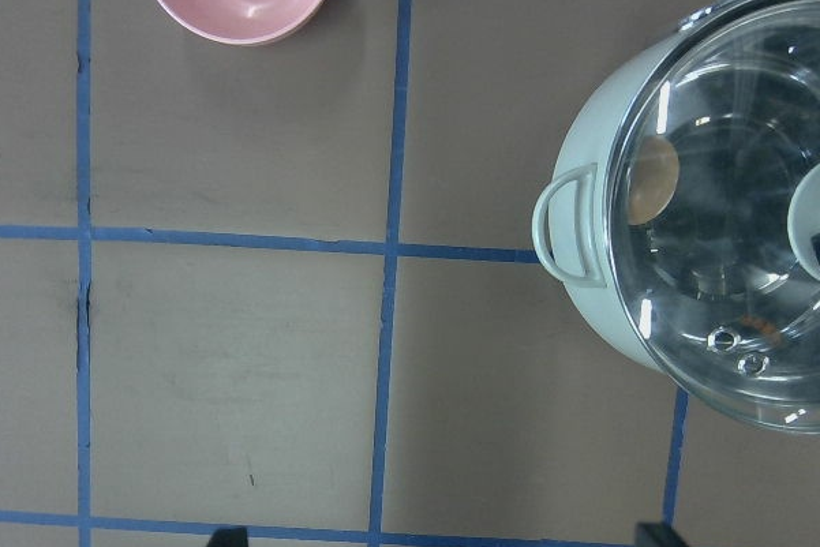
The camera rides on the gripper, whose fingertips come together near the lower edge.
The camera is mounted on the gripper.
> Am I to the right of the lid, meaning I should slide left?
nope
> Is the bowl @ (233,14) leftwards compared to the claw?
yep
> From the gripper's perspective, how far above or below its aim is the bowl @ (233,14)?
Should be 24 centimetres up.
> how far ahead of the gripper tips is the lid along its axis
30 centimetres.
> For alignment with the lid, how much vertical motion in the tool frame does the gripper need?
9 centimetres up relative to the gripper axis.
